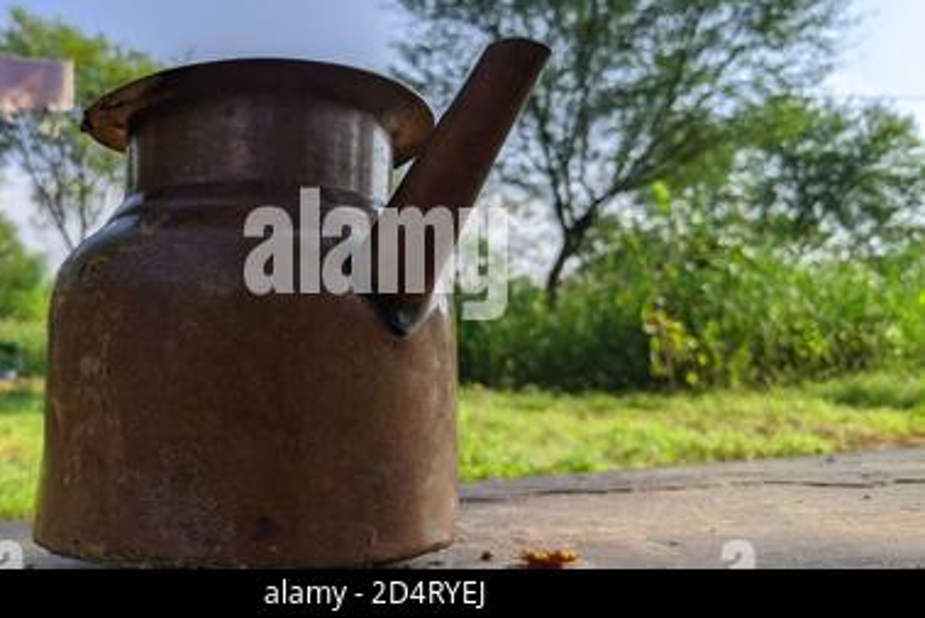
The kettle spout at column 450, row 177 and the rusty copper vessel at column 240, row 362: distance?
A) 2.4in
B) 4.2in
B
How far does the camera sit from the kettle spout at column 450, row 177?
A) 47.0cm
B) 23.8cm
A
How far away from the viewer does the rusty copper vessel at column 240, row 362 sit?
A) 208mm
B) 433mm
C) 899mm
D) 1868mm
B
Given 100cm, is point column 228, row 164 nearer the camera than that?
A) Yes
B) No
A
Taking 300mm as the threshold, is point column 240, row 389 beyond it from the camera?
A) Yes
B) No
A
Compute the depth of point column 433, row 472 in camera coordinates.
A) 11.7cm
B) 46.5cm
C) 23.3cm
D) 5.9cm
B
